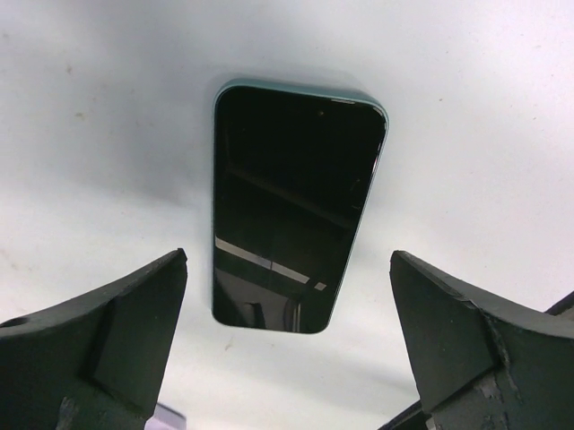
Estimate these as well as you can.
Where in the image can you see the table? x=108, y=107
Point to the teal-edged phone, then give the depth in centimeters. x=291, y=210, 16.5 centimetres
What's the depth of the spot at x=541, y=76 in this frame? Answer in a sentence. Relative to the camera, the spot at x=541, y=76 sits at a depth of 14.2 centimetres.
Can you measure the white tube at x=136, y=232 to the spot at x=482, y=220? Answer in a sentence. I don't see any white tube in this image.
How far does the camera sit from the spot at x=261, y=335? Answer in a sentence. The spot at x=261, y=335 appears at a camera distance of 23.2 centimetres.
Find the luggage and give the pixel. I'd need a view that shows the luggage, and this one doesn't.
